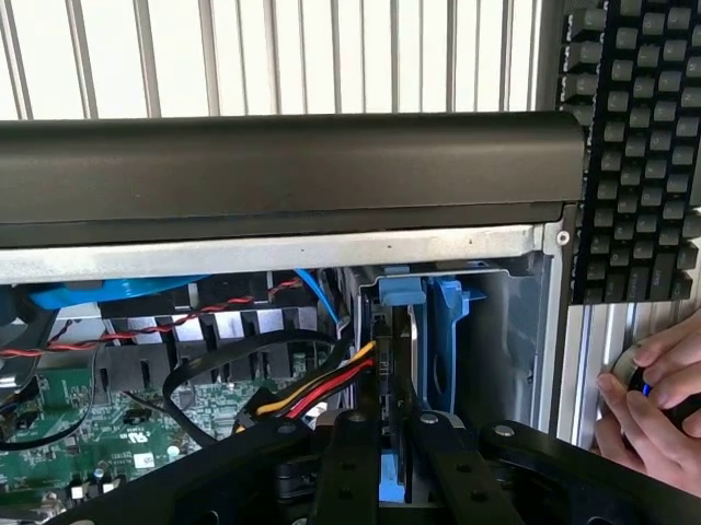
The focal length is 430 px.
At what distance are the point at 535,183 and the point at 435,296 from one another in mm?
80

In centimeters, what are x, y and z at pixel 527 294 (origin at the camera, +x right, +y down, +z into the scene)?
(7.2, 1.1, 17.6)

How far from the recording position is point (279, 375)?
23.2 cm

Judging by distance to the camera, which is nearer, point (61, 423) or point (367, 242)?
point (367, 242)

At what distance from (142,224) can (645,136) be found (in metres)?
0.32

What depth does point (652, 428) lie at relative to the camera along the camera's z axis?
0.32 m

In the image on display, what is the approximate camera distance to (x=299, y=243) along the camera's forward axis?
13.9 centimetres

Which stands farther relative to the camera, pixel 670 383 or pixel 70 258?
pixel 670 383

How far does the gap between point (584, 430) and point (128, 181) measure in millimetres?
410

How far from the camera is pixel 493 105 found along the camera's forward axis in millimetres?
310

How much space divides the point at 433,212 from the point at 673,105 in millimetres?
258

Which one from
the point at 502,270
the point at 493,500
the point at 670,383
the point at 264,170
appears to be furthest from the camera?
the point at 670,383

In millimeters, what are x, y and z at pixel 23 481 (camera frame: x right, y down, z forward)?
(-235, 155, 307)

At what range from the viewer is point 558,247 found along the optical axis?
0.15 metres

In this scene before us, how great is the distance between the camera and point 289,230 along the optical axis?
13.8 centimetres

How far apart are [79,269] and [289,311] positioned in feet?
0.33

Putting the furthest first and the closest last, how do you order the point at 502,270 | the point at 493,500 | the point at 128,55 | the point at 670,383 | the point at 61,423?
the point at 670,383, the point at 61,423, the point at 128,55, the point at 502,270, the point at 493,500

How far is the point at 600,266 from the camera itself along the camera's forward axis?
0.31 m

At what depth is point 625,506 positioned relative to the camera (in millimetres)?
75

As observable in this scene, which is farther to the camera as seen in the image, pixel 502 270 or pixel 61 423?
pixel 61 423

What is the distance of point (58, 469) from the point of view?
12.13 inches

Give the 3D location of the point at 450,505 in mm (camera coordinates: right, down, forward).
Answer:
(17, 39, 70)

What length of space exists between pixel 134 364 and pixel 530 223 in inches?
7.81
